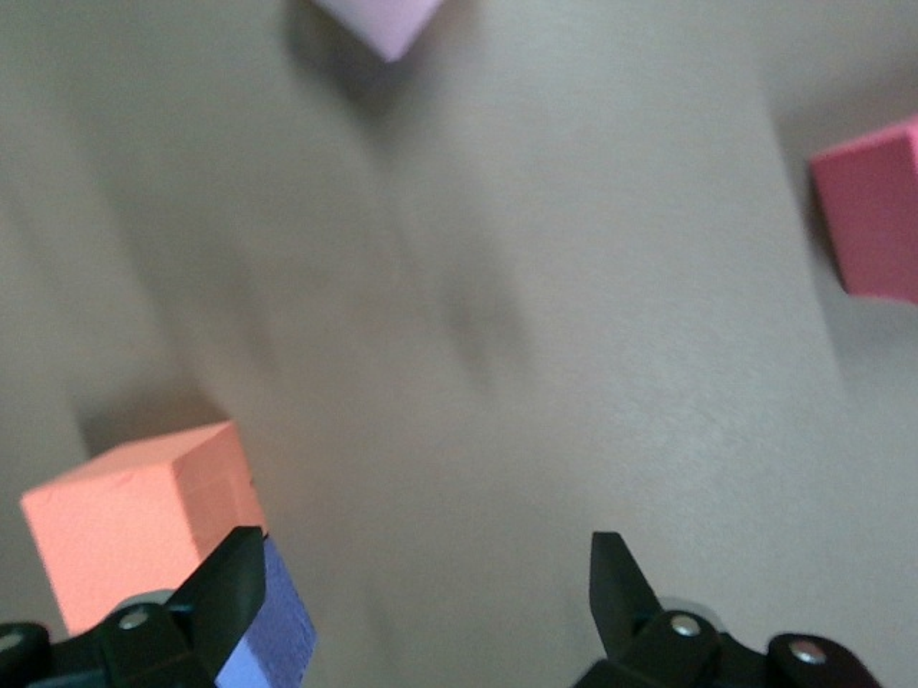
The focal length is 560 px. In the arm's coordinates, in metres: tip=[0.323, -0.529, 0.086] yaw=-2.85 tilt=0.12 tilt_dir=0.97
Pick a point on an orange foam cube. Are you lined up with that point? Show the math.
Orange foam cube: pixel (136, 523)
Spot straight below the gripper: (459, 453)
Offset right in the picture ≈ -0.118 m
Offset up in the picture ≈ -0.010 m
Picture right, in the arm's axes = (cos(yaw), sin(yaw)) = (cos(-2.85), sin(-2.85)) = (-0.958, -0.287)
Picture up, in the arm's axes = (-sin(yaw), cos(yaw)) = (0.287, -0.958)
Move = offset right × picture right + offset up × picture up = -0.118 × (-0.958, -0.287) + (-0.010) × (0.287, -0.958) = (0.110, 0.043) m
New position = tip + move = (0.323, -0.529) + (0.110, 0.043) = (0.433, -0.486) m
Length of the move = √(0.110² + 0.043²) = 0.118 m
Lined up (within 0.02 m)? 0.118 ≥ 0.02, so no
